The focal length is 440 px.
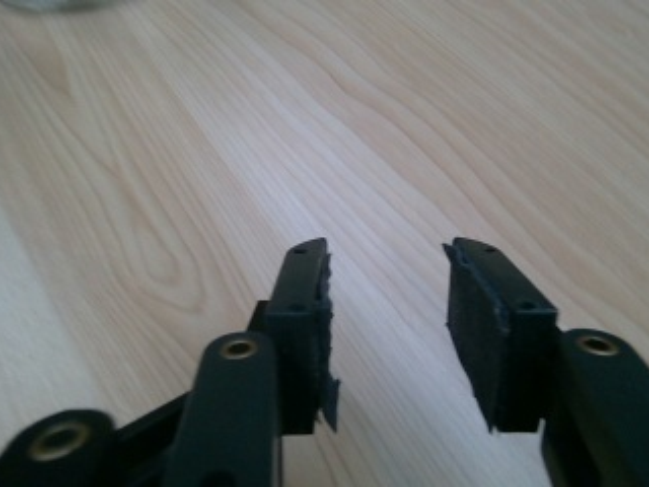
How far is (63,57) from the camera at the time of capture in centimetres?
20.0

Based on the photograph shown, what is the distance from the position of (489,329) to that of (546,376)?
1.2 cm

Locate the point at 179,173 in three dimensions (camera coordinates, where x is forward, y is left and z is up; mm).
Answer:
(174, 56, 27)

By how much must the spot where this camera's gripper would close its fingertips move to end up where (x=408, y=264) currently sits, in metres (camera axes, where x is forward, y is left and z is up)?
(0.053, -0.016, 0.001)

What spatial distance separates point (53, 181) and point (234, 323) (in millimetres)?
88

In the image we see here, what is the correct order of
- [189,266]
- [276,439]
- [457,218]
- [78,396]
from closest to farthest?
1. [276,439]
2. [78,396]
3. [189,266]
4. [457,218]

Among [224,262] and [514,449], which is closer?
[514,449]

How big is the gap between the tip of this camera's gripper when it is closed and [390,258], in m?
0.054

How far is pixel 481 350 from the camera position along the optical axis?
8.1cm

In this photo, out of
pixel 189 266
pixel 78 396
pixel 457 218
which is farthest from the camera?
pixel 457 218

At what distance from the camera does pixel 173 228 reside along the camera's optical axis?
0.531 feet

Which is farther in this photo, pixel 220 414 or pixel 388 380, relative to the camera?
pixel 388 380

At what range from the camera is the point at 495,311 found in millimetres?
73

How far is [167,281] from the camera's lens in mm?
152

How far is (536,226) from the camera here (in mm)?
179

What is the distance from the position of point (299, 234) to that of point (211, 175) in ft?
0.140

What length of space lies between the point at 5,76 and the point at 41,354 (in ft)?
0.417

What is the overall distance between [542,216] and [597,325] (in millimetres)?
50

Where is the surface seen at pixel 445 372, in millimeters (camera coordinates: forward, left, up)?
(145, -40, -43)

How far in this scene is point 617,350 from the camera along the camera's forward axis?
0.211 feet

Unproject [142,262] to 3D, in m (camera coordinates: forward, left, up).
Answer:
(0.154, 0.062, -0.007)

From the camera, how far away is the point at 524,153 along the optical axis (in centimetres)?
20.1

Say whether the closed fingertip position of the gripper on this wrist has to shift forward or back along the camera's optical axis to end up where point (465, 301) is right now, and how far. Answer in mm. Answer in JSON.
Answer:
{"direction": "back", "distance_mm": 22}

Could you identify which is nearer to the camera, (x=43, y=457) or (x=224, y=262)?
(x=43, y=457)

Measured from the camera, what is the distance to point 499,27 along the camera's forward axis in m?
0.251

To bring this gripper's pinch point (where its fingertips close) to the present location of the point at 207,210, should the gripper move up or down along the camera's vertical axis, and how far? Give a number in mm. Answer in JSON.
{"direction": "up", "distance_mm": 21}

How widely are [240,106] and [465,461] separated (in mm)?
163
